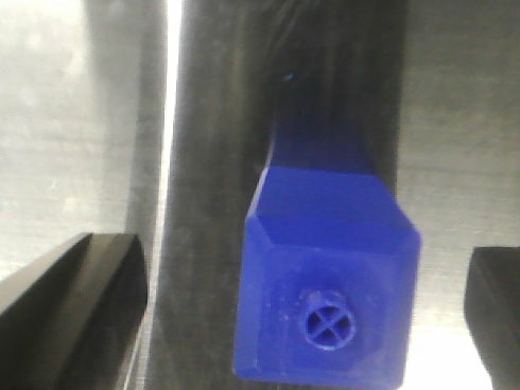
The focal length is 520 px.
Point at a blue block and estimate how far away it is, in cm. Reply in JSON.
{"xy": [330, 256], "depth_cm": 12.8}
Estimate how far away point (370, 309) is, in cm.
13.0
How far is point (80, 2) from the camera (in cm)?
18.9
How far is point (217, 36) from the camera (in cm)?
19.1
